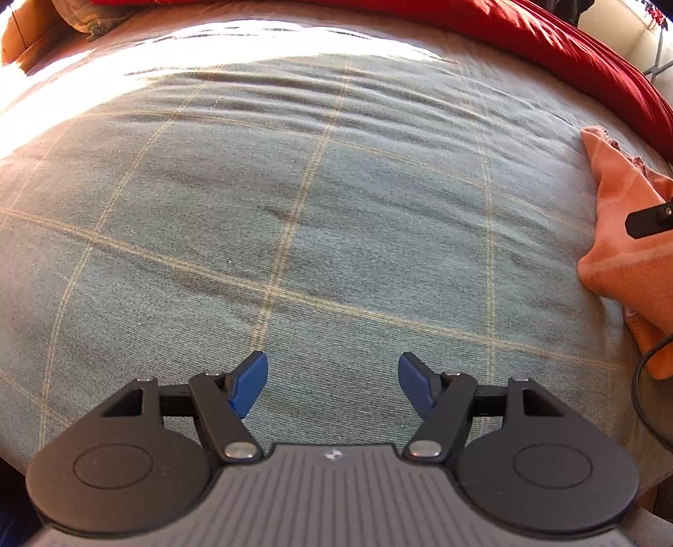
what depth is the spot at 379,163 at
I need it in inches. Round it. 10 in
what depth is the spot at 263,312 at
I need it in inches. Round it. 8 in
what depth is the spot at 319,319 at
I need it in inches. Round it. 8 in
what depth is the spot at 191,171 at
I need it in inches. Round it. 9 in
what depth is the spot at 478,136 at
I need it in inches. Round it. 12 in
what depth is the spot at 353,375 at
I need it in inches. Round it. 7 in
